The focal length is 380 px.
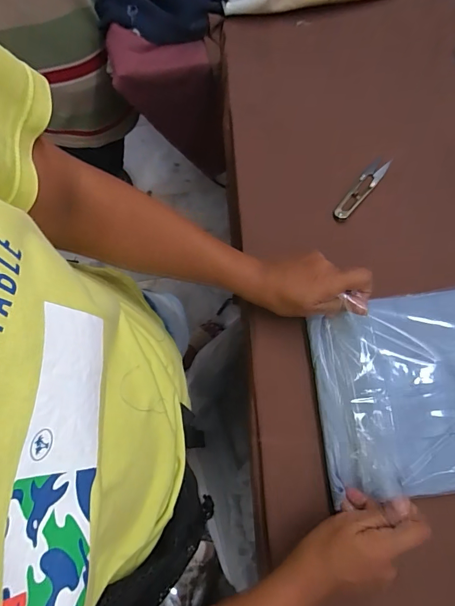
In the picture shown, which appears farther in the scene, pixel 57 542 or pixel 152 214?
pixel 152 214

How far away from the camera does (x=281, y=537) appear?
1.259 ft

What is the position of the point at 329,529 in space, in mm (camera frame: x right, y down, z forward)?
(93, 206, 349)

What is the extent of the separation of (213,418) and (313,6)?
25.24 inches

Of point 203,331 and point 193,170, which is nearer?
point 203,331

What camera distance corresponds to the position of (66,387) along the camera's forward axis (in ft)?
0.570

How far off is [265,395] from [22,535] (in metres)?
0.309

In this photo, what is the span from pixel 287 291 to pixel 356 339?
0.311 feet

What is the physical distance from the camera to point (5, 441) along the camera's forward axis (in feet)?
0.507

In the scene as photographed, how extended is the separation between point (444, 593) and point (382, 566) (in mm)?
191

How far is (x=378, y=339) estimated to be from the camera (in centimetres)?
41.2

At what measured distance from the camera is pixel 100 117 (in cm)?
75.1

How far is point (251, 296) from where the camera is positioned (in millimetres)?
412

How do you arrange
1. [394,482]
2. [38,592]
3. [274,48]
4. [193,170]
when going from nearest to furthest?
1. [38,592]
2. [394,482]
3. [274,48]
4. [193,170]

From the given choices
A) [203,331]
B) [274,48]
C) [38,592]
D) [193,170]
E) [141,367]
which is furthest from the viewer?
[193,170]

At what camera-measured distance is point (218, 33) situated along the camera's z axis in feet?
1.836

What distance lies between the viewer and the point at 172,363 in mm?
361

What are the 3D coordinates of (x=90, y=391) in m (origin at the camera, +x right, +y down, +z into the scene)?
(-0.067, 0.043, 0.188)

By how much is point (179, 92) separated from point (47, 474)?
56.9 centimetres

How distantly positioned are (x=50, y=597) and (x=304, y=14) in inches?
27.26

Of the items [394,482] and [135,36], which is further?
[135,36]

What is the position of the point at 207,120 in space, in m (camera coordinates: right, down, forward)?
(-0.031, -0.294, 0.619)

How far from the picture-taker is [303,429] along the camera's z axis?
0.428 meters
